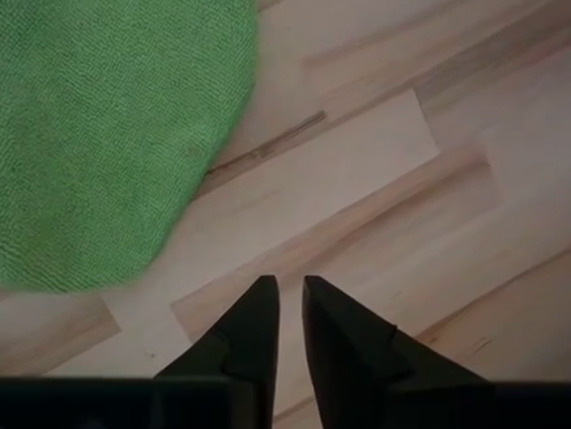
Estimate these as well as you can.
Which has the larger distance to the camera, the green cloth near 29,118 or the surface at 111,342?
The surface at 111,342.

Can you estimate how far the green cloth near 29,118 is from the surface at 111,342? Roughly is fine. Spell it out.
One hundred twenty-four millimetres.

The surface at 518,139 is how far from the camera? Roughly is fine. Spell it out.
Two hundred sixty-three millimetres.

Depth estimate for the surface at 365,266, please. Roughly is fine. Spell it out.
Two hundred fifty-three millimetres.

